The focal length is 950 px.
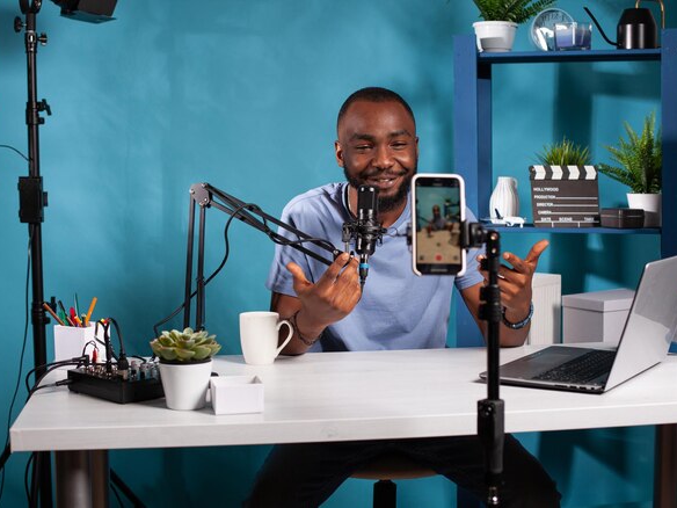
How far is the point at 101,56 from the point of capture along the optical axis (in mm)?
3115

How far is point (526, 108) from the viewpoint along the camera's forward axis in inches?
135

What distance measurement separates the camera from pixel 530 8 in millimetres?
3166

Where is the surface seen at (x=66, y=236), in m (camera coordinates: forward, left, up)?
(3.14, 0.90, 0.06)

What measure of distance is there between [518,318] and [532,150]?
54.7 inches

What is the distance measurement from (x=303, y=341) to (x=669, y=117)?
151 centimetres

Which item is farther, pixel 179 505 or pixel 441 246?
pixel 179 505

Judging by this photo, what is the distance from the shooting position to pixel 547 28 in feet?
10.2

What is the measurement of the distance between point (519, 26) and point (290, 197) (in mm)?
1038

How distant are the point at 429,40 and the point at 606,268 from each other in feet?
3.49

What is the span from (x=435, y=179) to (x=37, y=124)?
5.68ft

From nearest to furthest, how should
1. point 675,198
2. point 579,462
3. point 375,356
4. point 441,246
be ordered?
point 441,246, point 375,356, point 675,198, point 579,462

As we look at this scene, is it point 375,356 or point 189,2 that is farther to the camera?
point 189,2

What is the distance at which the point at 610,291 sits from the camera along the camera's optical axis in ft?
10.9

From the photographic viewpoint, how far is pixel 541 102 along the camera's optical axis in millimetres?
3452

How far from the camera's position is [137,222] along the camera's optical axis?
318 centimetres

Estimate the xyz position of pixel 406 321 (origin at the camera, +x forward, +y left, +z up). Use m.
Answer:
(2.53, -0.18, -0.18)

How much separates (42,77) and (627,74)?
6.76ft

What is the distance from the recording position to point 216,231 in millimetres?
3252

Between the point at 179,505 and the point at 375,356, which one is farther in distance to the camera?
the point at 179,505

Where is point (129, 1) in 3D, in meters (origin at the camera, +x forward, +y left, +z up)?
(3.13, 0.69, 0.83)

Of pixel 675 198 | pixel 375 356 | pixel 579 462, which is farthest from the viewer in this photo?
pixel 579 462

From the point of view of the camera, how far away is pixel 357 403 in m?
1.68
